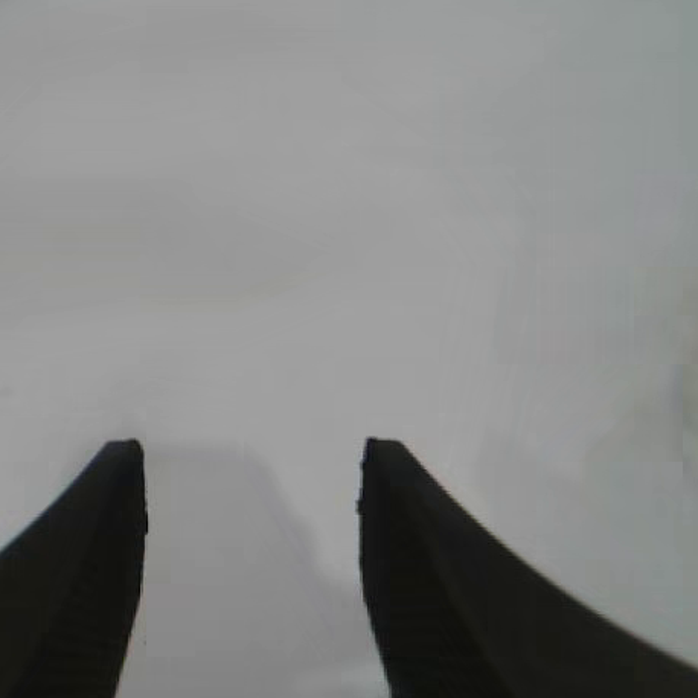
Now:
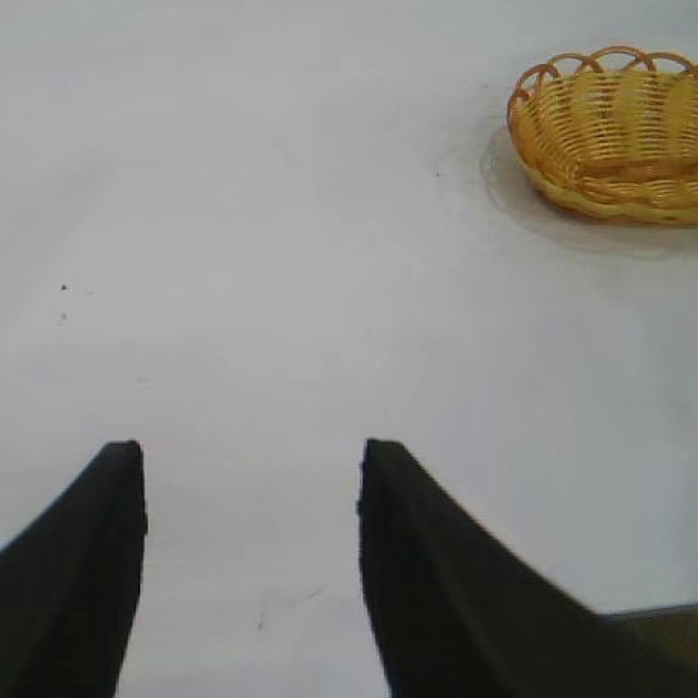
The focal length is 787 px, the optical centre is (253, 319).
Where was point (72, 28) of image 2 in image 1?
[151, 60]
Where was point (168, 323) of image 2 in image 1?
[298, 649]
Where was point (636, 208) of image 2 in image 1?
out of view
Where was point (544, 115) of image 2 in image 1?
out of view
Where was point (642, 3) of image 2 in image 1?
out of view
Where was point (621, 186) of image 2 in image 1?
out of view
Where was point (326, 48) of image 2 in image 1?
[531, 117]
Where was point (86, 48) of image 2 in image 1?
[172, 103]
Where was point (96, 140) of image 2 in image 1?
[193, 293]
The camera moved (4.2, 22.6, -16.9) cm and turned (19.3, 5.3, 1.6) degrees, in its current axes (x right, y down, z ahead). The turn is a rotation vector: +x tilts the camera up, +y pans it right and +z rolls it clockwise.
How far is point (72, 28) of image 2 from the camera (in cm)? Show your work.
Same point in image 1: (151, 60)
Lens distortion: small
Without the rotation = (151, 60) rotated by (-19.3, -5.3, -1.6) degrees = (79, 336)
Disparity in y = 336 - 28 = 308 px
Pixels from centre = 336 - 319 = 17 px
Depth = (focal length × move down - pixels from centre × move ahead) / disparity = (787 × 22.6 - 17 × (-16.9)) / 308 = (17786.2 - (-287.3)) / 308 = 18073.5 / 308 = 58.7 cm
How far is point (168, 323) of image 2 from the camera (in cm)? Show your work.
Same point in image 1: (298, 649)
Lens distortion: small
Without the rotation = (298, 649) rotated by (-19.3, -5.3, -1.6) degrees = (242, 1027)
Disparity in y = 1027 - 323 = 704 px
Pixels from centre = 1027 - 319 = 708 px
Depth = (focal length × move down - pixels from centre × move ahead) / disparity = (787 × 22.6 - 708 × (-16.9)) / 704 = (17786.2 - (-11965.2)) / 704 = 29751.4 / 704 = 42.3 cm
